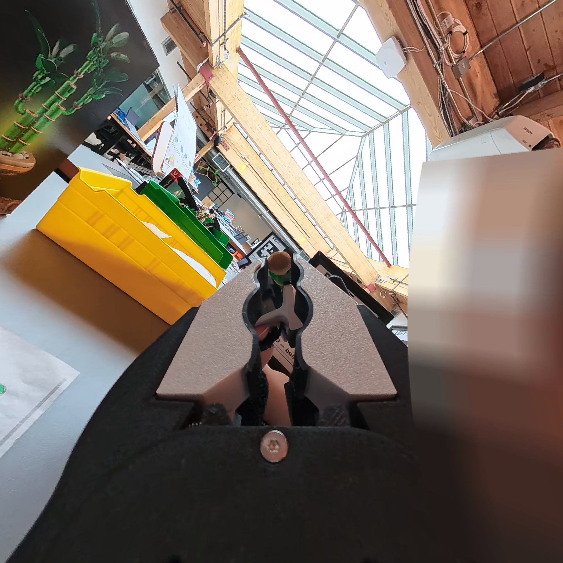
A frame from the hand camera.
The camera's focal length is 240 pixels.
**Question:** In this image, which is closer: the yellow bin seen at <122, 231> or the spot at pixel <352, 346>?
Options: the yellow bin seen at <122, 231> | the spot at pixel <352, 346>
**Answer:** the spot at pixel <352, 346>

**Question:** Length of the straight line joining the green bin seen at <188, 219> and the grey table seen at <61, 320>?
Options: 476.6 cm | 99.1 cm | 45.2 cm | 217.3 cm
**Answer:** 45.2 cm

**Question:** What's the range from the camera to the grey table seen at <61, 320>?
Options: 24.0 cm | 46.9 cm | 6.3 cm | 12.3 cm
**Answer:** 24.0 cm

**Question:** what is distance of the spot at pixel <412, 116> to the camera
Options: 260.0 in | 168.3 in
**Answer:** 168.3 in

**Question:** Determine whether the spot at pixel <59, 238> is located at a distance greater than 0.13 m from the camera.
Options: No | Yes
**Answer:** Yes

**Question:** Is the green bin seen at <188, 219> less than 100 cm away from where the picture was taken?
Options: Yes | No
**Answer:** Yes

